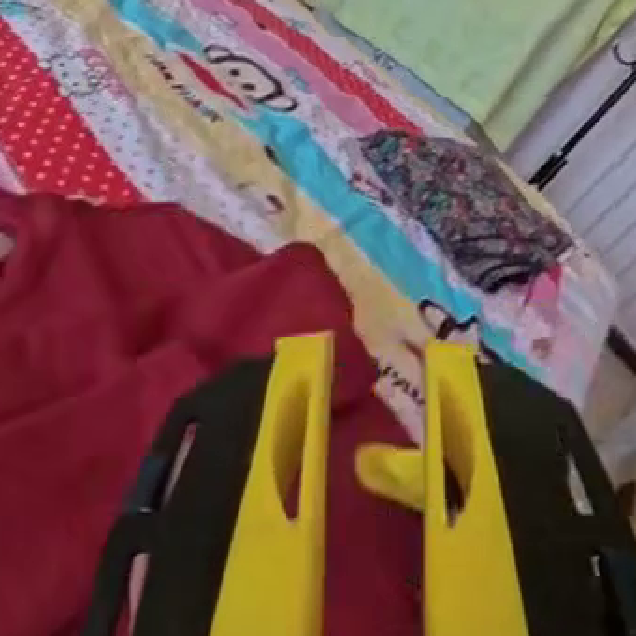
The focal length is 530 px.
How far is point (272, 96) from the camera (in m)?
0.897
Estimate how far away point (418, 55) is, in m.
2.259
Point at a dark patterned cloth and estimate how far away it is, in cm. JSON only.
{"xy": [472, 208], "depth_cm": 91.4}
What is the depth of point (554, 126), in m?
2.536
